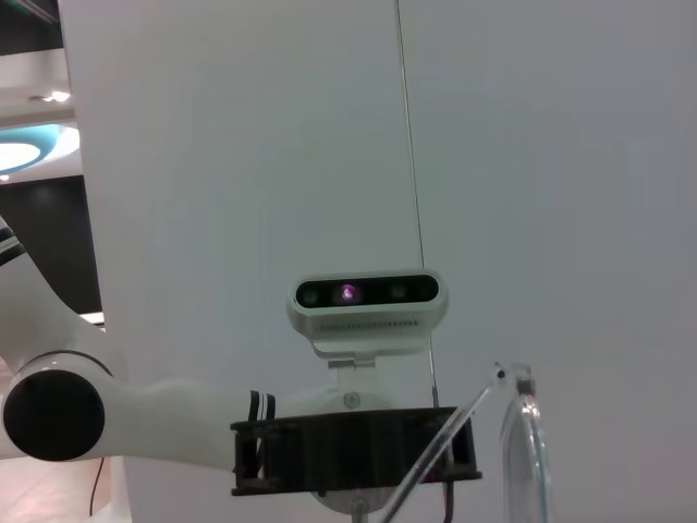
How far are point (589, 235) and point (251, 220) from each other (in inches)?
15.90

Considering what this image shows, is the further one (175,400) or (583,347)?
(583,347)

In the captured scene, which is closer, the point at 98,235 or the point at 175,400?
the point at 175,400

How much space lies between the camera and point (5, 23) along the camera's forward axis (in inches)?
94.59

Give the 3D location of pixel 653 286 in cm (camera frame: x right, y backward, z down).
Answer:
(35.0, -78.2, 2.7)

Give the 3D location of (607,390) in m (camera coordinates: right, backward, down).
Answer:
(0.301, -0.797, 0.153)

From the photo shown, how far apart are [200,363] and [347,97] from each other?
1.217 feet

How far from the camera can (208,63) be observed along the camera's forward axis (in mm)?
787

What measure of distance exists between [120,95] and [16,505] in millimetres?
2966

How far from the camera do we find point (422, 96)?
77.6 centimetres

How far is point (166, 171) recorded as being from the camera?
802mm

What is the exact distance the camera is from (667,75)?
29.85 inches

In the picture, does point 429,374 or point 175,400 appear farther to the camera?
point 429,374

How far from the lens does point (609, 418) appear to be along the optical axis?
800mm

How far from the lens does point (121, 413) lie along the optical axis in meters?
0.438

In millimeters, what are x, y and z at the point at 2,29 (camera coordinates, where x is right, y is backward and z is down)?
(-1278, -2403, -844)

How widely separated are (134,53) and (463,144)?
405mm

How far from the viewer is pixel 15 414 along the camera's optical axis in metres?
0.426

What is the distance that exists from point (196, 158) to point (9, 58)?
1834mm

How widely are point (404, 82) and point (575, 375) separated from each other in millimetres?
405

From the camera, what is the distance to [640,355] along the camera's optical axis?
79.1cm
